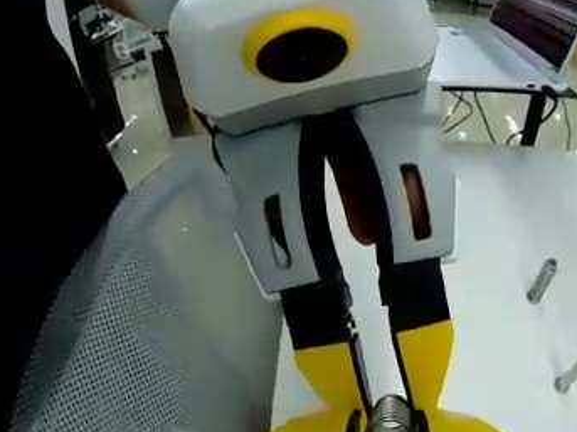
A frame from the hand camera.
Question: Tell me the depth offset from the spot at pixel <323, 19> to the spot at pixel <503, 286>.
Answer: About 249 mm further away.

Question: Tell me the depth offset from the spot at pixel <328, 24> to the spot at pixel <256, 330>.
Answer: About 273 mm further away.

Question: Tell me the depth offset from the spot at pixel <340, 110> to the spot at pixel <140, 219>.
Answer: About 149 mm further away.

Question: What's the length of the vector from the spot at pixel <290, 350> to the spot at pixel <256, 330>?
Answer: Just about 46 mm.

